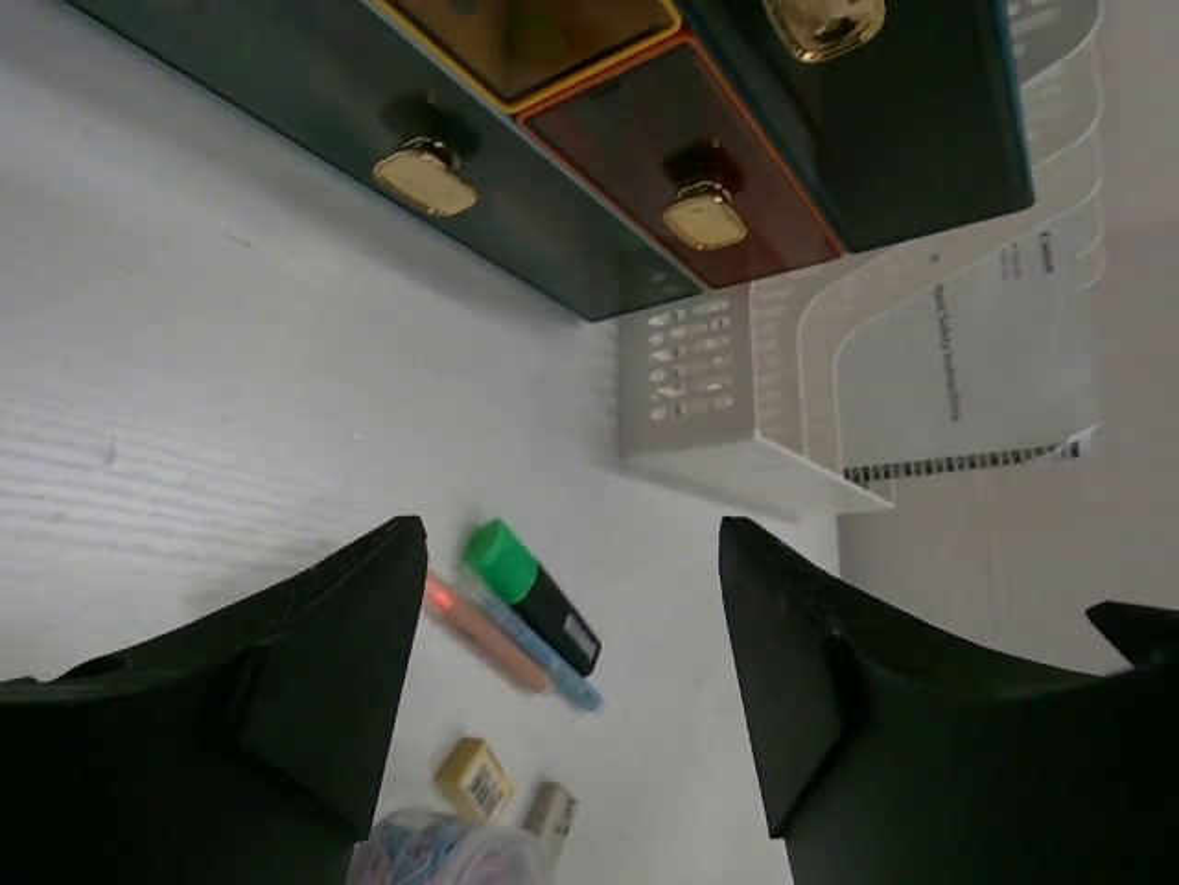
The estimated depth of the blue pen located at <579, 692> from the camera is 37.1 centimeters.
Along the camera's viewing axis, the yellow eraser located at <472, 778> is 29.8 centimeters out.
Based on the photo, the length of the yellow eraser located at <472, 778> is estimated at 3.4 centimeters.
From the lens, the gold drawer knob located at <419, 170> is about 26.7 centimeters away.
